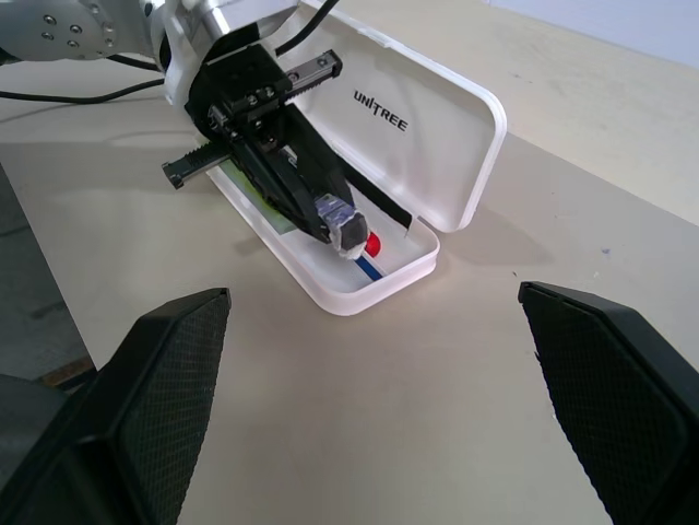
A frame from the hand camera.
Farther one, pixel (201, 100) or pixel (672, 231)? Pixel (672, 231)
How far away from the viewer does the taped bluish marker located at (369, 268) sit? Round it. ~26 cm
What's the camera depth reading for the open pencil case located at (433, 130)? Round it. ~25 cm
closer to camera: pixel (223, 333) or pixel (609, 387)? Pixel (609, 387)
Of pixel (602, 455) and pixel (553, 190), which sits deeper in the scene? Pixel (553, 190)
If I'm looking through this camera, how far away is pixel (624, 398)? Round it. ~7 cm
